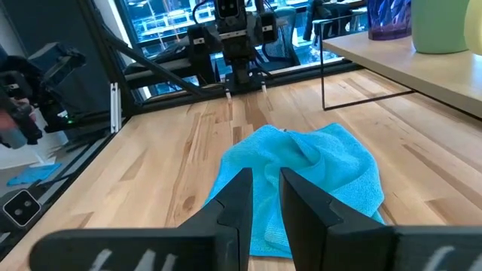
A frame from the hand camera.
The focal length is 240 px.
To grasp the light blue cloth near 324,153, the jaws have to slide right.
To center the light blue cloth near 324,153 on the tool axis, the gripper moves 0.091m right and 0.078m down.
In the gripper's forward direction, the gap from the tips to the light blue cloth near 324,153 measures 0.192m.
